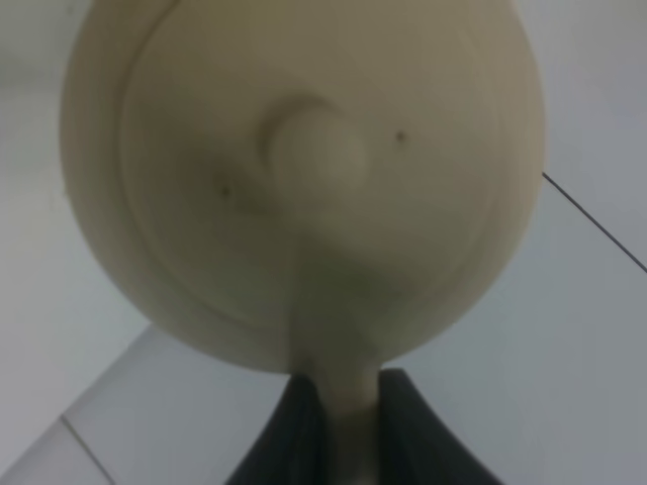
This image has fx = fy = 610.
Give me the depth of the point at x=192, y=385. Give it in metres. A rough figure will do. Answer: 0.52
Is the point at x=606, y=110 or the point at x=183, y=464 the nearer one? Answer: point at x=606, y=110
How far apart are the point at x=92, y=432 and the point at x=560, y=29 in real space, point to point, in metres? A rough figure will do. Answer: 0.49
